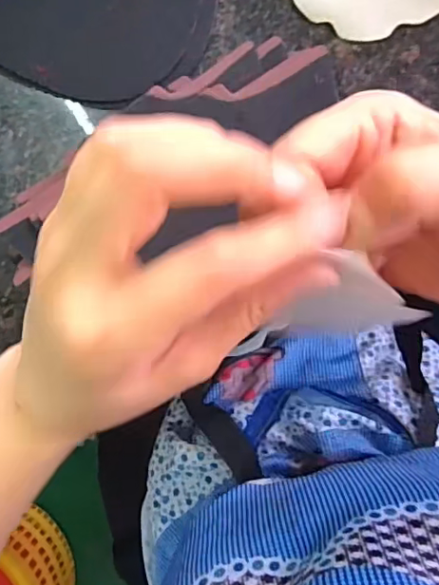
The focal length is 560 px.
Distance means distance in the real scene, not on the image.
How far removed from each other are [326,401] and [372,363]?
0.07 m

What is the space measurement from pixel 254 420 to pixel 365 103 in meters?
0.29

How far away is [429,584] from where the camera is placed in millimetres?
226

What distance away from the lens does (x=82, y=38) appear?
371mm

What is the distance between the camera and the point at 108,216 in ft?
0.50

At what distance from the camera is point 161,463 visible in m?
0.48

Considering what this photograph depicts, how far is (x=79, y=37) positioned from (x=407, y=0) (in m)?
0.21

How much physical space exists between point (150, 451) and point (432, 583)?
1.007ft

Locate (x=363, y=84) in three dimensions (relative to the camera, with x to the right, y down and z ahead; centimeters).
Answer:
(9.0, -13.2, 36.3)

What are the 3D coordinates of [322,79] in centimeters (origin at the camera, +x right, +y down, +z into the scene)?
(5.9, -12.5, 33.4)

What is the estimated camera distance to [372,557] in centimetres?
24.0

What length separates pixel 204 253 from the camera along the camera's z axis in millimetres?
154

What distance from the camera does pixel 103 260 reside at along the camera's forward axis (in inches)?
6.26

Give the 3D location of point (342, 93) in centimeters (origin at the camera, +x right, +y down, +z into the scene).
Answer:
(7.6, -12.6, 36.1)

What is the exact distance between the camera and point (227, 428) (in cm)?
41.5

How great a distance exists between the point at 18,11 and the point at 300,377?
35.6 cm

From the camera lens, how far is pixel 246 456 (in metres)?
0.41
